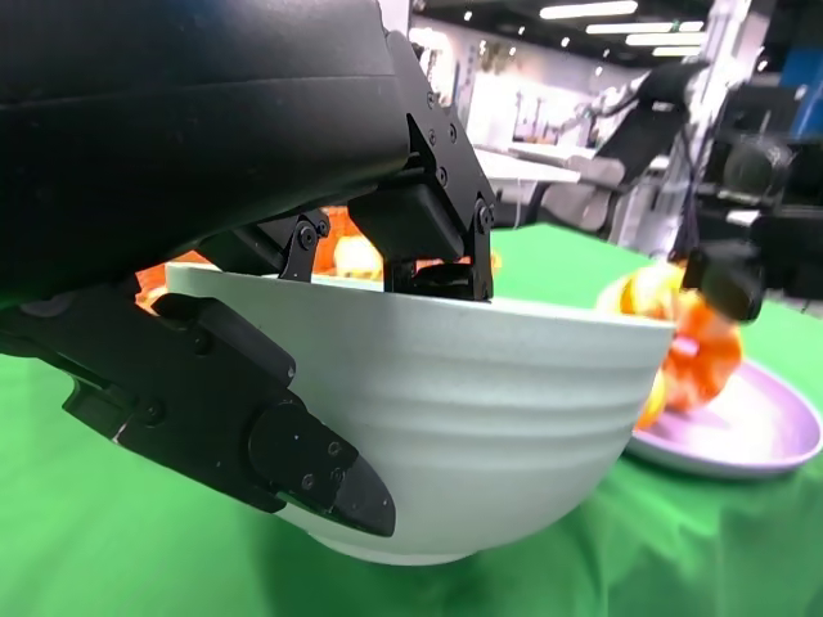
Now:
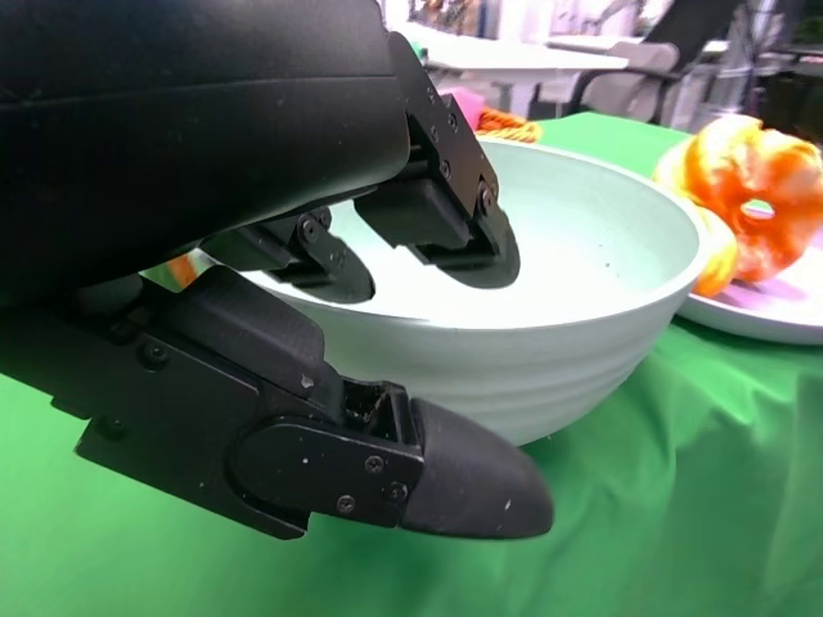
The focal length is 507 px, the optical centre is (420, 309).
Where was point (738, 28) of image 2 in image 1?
[678, 150]
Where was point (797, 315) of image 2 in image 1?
[721, 445]
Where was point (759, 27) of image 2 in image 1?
[695, 152]
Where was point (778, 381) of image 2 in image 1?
[703, 514]
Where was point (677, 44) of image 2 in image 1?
[624, 162]
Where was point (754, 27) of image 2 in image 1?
[690, 151]
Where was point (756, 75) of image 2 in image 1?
[694, 191]
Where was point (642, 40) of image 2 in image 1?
[594, 154]
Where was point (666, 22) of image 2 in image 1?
[615, 140]
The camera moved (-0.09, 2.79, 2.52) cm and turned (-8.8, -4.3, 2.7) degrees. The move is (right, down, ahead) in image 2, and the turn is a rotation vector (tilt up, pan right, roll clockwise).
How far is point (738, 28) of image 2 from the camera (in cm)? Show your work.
In image 1: (678, 150)
Lens distortion: small
With the camera's turn undone = (678, 150) rotated by (8.8, 4.3, -2.7) degrees = (737, 35)
Parallax in y = 35 − 28 = 7 px, too small to triangulate
Depth ≈ 216.5 cm
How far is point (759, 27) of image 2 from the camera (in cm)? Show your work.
In image 1: (695, 152)
Lens distortion: small
With the camera's turn undone = (695, 152) rotated by (8.8, 4.3, -2.7) degrees = (757, 36)
Parallax in y = 36 − 27 = 9 px, too small to triangulate
Depth ≈ 217.3 cm
